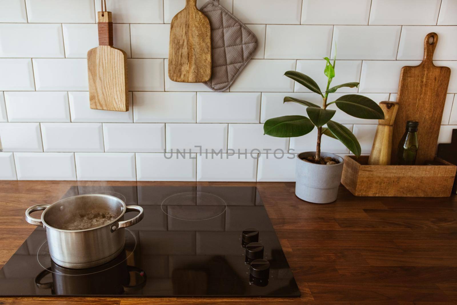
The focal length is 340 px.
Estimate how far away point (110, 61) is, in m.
0.984
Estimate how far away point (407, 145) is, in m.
1.057
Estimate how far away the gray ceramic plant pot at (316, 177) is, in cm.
96.8
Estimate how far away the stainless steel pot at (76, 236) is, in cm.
66.4
